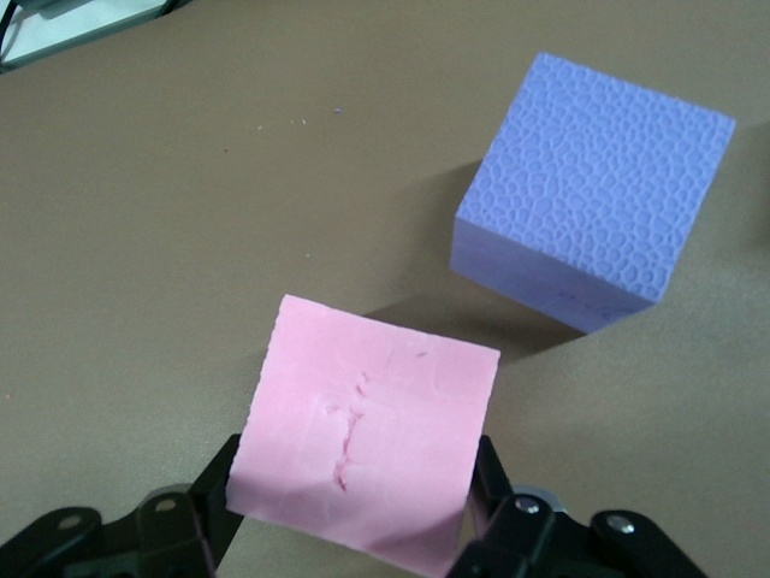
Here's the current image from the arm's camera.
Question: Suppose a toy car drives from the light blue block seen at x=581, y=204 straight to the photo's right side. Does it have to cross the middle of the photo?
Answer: No

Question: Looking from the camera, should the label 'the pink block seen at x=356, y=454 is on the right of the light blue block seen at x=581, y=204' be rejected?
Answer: Yes

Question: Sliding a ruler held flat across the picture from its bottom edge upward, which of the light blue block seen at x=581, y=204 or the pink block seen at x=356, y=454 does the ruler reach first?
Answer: The pink block

